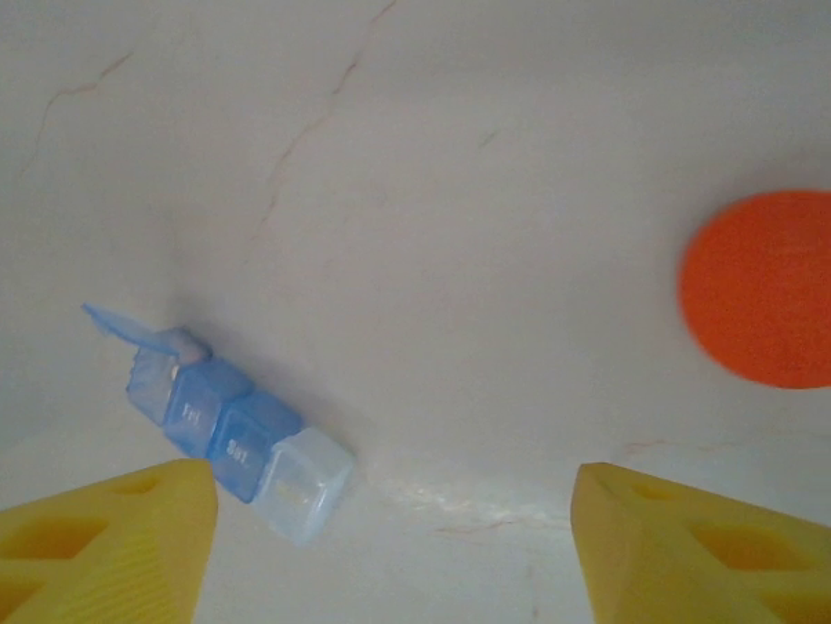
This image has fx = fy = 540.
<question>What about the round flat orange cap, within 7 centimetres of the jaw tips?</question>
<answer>nope</answer>
